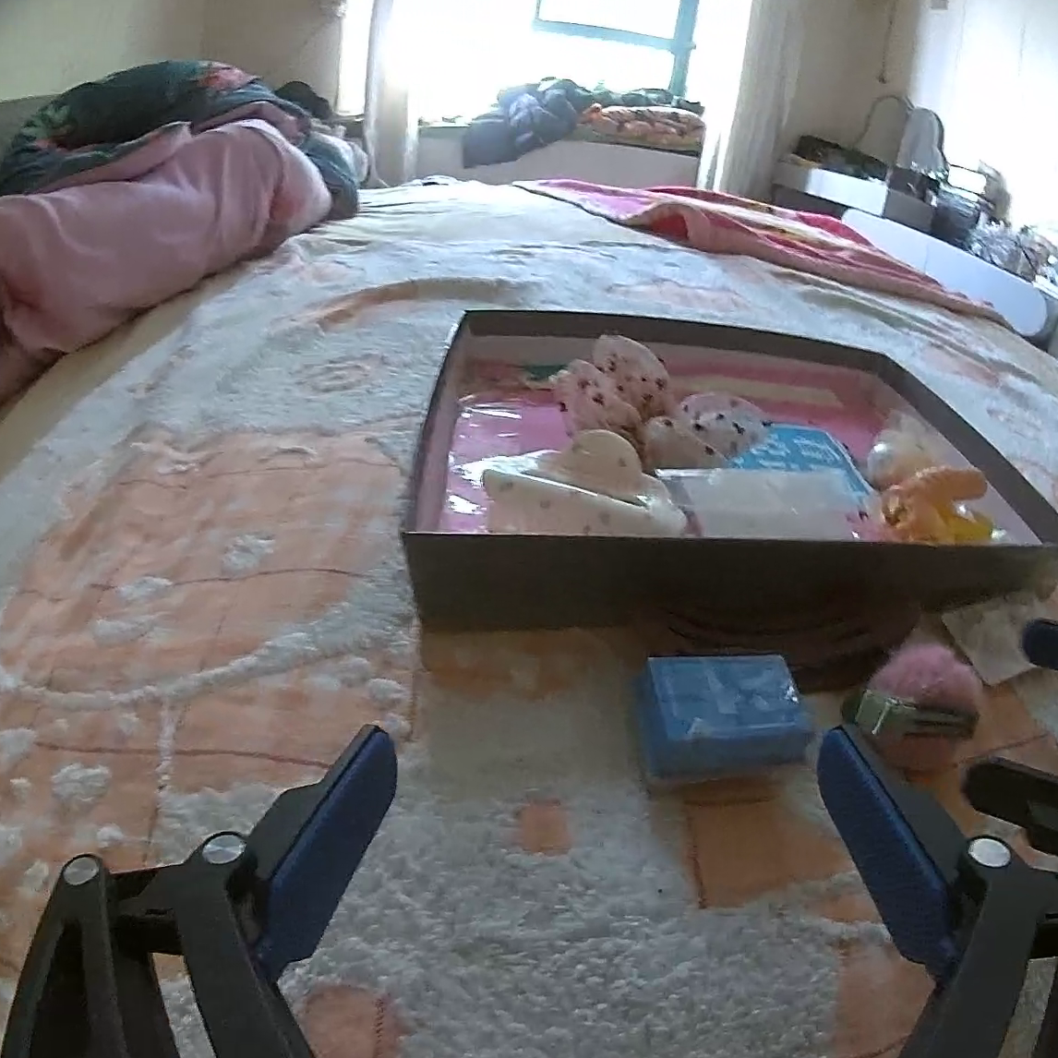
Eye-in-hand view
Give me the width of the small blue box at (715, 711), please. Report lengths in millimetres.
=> 45 millimetres.
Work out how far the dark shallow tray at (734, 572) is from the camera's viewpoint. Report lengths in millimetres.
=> 178 millimetres.
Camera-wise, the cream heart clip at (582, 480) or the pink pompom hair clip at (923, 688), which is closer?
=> The pink pompom hair clip.
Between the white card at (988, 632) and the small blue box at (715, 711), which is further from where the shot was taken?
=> The white card.
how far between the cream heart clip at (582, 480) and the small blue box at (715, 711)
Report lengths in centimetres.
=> 10.3 centimetres.
